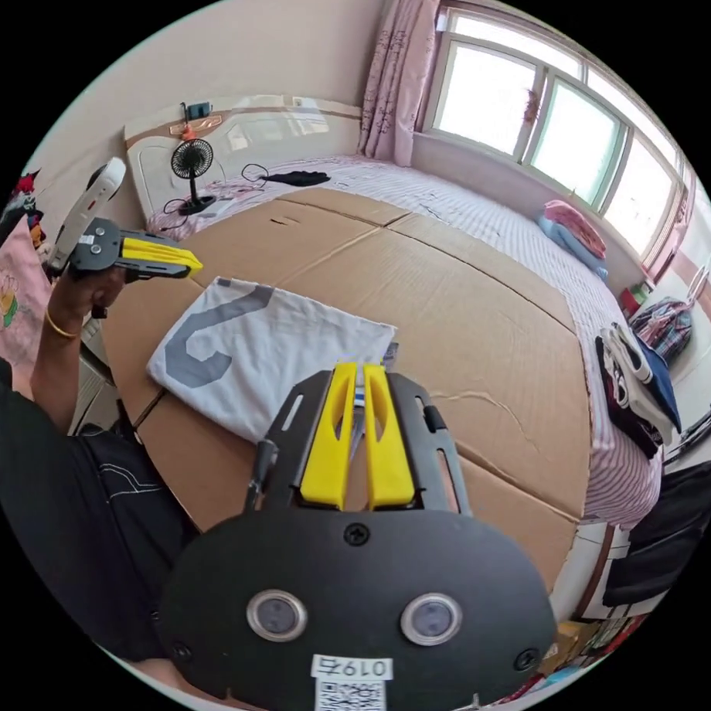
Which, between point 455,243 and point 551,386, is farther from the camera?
point 455,243

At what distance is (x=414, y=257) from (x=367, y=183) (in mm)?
1050

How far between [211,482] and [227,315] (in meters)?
0.271

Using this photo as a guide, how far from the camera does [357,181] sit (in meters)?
1.187

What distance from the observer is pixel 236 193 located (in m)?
0.898

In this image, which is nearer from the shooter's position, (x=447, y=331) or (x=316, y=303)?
(x=316, y=303)

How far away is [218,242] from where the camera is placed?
0.561 meters

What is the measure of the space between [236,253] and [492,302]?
27.26 inches

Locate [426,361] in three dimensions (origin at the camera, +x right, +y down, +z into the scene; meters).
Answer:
(0.119, 0.009, 0.355)

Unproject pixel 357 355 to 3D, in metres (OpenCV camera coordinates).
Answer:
(0.003, -0.001, 0.307)

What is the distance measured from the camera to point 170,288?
422 mm

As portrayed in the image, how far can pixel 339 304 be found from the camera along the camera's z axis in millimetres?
415

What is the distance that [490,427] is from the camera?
29.1cm

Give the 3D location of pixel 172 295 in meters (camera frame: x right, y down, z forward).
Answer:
(-0.443, -0.152, 0.408)

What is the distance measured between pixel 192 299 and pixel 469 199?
78.44 inches

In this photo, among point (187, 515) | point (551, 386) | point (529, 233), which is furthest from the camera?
point (529, 233)

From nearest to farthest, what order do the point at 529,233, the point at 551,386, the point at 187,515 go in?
the point at 187,515 < the point at 551,386 < the point at 529,233

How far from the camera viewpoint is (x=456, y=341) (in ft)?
1.277

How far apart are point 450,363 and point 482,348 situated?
0.310 ft

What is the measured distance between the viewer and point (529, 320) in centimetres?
47.2

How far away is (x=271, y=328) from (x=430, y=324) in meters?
0.290

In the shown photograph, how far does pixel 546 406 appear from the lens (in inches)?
12.59

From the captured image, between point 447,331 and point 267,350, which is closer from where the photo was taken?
point 267,350
